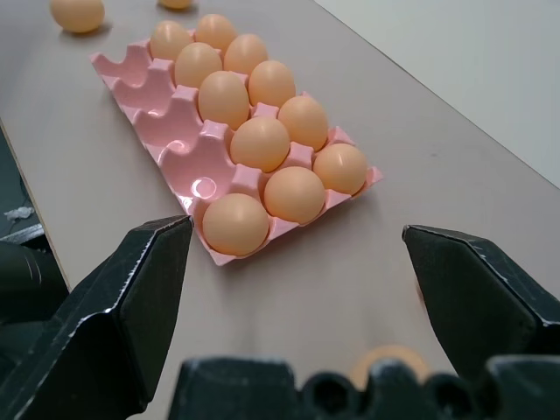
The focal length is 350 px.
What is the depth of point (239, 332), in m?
0.20
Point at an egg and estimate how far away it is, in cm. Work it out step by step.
Pixel: (236, 219)
Endpoints: (202, 224), (268, 224)
Apparent size = 268 - 202 = 66 px
Physical size ≈ 3.9 cm
Distance = focal length · physical size / apparent size = 350 · 3.9 / 66 = 20.7 cm
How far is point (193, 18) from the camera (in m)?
0.40
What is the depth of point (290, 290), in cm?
21.6
